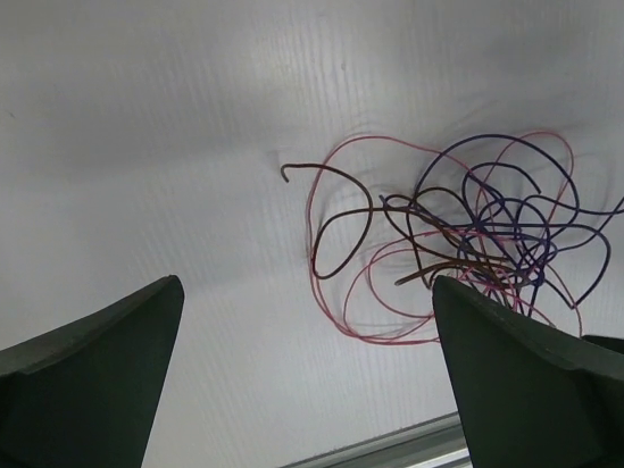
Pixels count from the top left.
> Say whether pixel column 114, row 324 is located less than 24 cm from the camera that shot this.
Yes.
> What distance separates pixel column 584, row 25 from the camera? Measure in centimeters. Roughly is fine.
24 cm.
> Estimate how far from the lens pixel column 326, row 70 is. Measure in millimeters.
218 mm.
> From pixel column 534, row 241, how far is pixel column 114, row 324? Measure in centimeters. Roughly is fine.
26 cm.
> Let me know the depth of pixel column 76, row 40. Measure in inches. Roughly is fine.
7 in.
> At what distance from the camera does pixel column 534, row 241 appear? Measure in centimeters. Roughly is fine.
28 cm.
